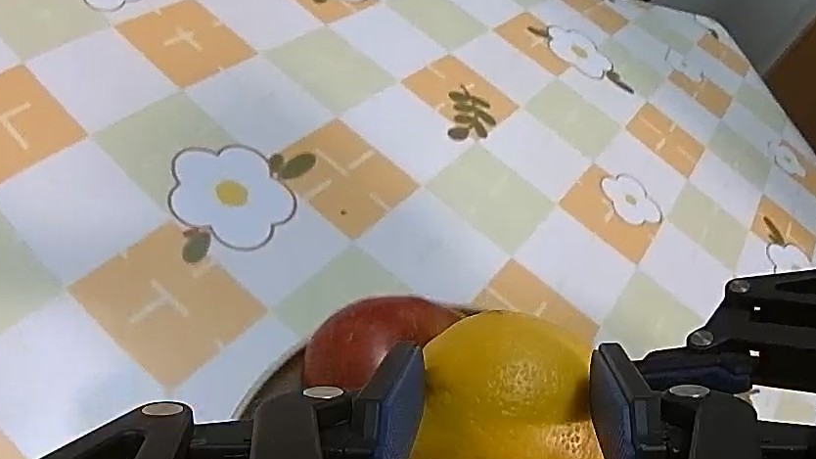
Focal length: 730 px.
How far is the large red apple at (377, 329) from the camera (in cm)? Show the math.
Actual size ≈ 4.5 cm
Edge pixels: (303, 380), (423, 299)
Size in pixels = √((423 - 303)² + (380 - 299)²) = 145 px
Distance = focal length × actual size / size in pixels = 730 × 4.5 / 145 = 22.7 cm
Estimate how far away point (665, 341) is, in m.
0.36
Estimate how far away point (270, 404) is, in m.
0.10
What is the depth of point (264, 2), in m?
0.39
